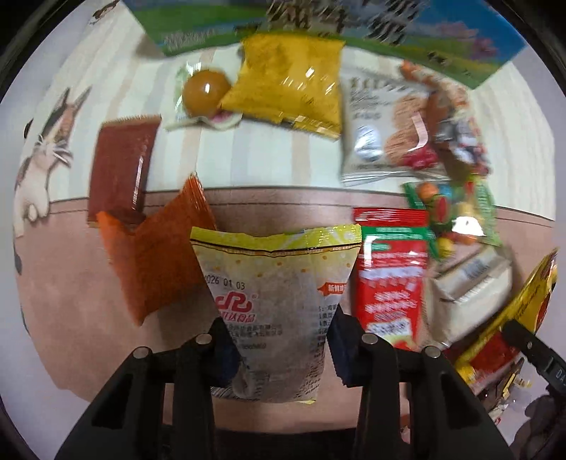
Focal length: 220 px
Which has the lower depth value, the mustard-yellow plastic packet at column 287, row 81 or the brown-red flat sachet at column 120, row 163?

The mustard-yellow plastic packet.

Can you see whether the point at column 362, row 355 or the white cracker packet at column 386, row 124 is farther from the camera?

The white cracker packet at column 386, row 124.

Straight-line distance, the point at column 128, row 217 to the red foil packet at column 393, row 276 in m?

Approximately 0.229 m.

Looking at this photo, what's the depth of the red foil packet at column 393, row 276 in m?

Approximately 0.154 m.

